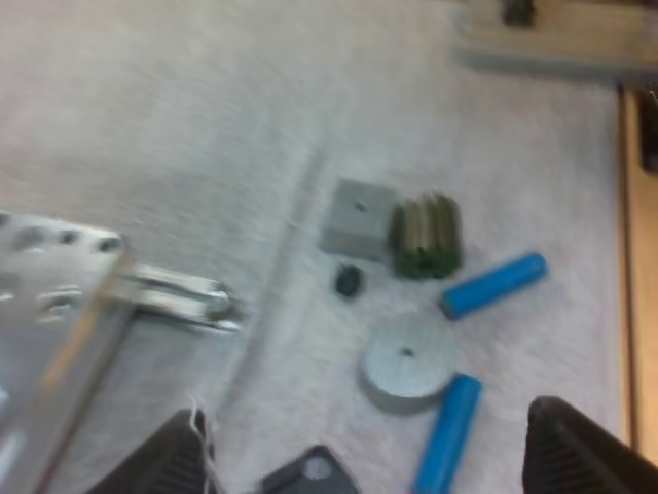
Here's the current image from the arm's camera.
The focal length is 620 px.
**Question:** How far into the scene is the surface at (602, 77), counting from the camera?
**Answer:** 0.467 m

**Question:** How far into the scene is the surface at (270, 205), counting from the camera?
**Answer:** 0.410 m

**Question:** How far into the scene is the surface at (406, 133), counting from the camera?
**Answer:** 0.445 m

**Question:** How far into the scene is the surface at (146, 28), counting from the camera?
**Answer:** 0.525 m

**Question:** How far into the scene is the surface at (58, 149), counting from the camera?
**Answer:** 0.445 m

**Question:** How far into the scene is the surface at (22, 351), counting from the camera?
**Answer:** 0.292 m

